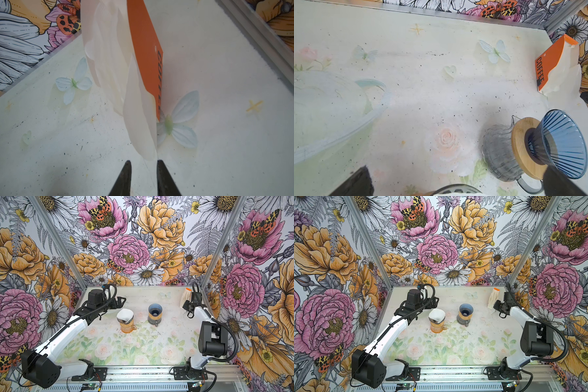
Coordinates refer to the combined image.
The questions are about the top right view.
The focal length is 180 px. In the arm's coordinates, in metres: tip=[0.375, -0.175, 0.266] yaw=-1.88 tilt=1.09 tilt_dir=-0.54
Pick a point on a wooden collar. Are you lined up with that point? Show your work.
Wooden collar: at (523, 143)
Where the gripper would land if it went straight down: (393, 193)
Offset right in the image ≈ 0.190 m
Offset up in the image ≈ 0.068 m
Image right, in the arm's axes = (cos(yaw), sin(yaw)) = (cos(-1.88), sin(-1.88)) = (-0.304, -0.953)
Image up, in the arm's axes = (-sin(yaw), cos(yaw)) = (0.953, -0.304)
Move = offset right * image right + offset up * image up = 0.190 * (-0.304, -0.953) + 0.068 * (0.953, -0.304) = (0.007, -0.202) m
Goal = tip + move = (0.375, -0.175) + (0.007, -0.202) = (0.382, -0.377) m
Length of the move = sqrt(0.007^2 + (-0.202)^2) = 0.202 m
Lined up (within 0.02 m)? 0.202 >= 0.02, so no
